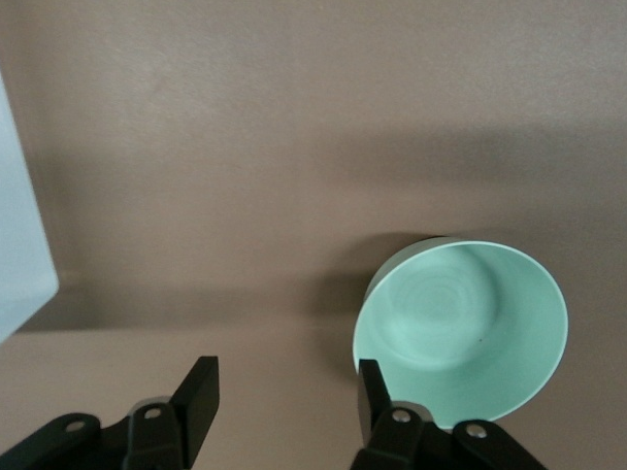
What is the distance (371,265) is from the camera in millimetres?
258

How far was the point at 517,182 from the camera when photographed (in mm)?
241

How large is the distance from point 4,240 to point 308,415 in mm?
225

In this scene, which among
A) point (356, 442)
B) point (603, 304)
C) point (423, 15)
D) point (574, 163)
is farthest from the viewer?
point (356, 442)

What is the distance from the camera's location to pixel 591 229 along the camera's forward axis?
9.82 inches

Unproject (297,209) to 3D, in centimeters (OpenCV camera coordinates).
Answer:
(-1.0, -1.5, 24.8)

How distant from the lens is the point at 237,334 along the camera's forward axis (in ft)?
0.898

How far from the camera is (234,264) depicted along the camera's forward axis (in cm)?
25.9

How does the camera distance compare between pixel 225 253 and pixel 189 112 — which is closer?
pixel 189 112

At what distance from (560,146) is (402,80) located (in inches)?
4.02

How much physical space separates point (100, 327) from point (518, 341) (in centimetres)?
27.9

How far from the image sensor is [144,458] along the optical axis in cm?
8.7

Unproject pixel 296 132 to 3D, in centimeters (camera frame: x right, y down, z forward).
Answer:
(-1.0, -6.0, 23.4)

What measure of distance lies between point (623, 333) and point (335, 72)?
25.9cm

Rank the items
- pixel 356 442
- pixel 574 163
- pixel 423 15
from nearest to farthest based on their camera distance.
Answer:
pixel 423 15 < pixel 574 163 < pixel 356 442

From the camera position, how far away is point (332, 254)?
10.07 inches

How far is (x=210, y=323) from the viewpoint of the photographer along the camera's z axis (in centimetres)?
27.1

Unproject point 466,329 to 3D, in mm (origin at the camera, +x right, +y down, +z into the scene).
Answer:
(104, 65, 271)

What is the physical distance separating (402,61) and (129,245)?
0.200 meters

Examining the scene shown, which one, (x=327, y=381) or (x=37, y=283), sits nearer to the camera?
(x=37, y=283)

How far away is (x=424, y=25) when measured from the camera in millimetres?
217

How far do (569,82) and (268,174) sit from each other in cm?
17.9

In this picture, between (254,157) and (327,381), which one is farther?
(327,381)
